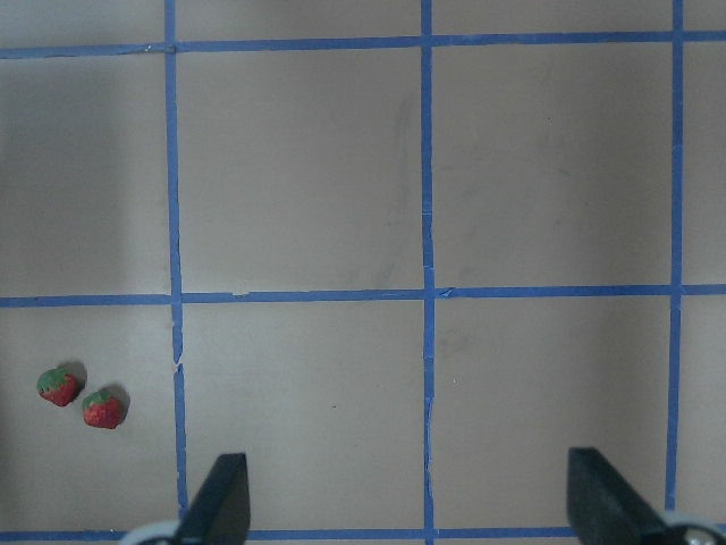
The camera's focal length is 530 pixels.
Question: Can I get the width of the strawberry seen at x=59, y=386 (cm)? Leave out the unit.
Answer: 3.8

